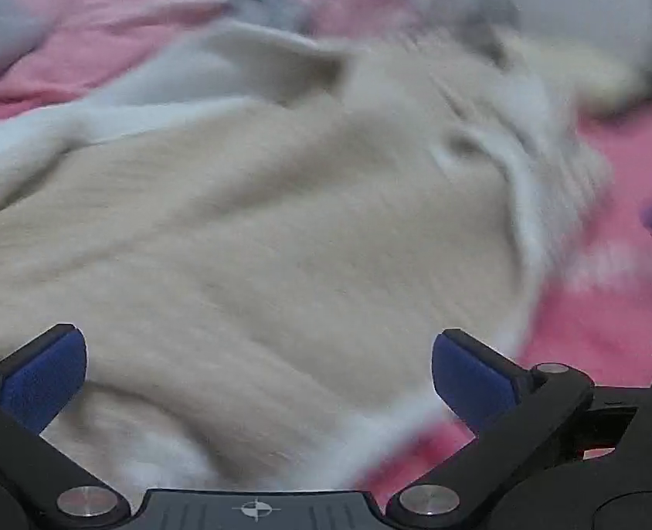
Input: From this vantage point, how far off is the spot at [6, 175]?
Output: 33.4 cm
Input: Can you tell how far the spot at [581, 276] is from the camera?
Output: 28.7 cm
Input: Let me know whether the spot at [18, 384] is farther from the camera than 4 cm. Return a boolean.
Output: True
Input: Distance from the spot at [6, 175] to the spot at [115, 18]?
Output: 34.5 cm
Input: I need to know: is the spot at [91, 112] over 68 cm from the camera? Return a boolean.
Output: False
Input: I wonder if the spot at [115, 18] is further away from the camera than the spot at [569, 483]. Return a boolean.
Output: True
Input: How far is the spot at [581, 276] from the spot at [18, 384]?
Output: 27.1 cm
